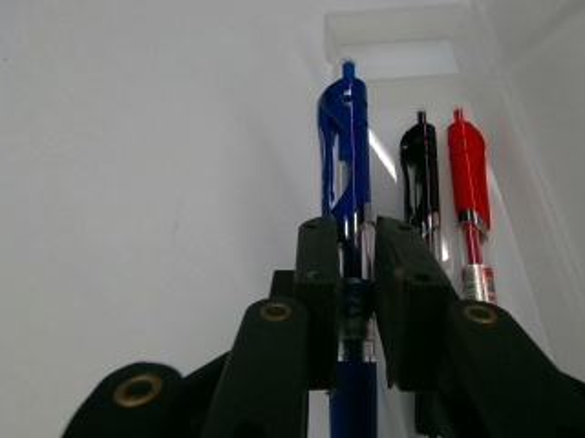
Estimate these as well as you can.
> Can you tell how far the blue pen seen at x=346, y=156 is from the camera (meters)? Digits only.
0.111
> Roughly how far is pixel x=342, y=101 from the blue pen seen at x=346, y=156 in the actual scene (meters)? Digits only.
0.021
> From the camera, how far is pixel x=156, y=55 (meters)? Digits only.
0.205
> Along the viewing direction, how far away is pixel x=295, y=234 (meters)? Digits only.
0.168
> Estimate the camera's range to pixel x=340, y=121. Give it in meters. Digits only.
0.117
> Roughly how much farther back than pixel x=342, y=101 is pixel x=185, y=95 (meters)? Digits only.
0.075
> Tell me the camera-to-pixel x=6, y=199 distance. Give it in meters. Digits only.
0.177
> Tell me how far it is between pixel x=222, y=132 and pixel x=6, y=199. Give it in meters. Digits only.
0.097
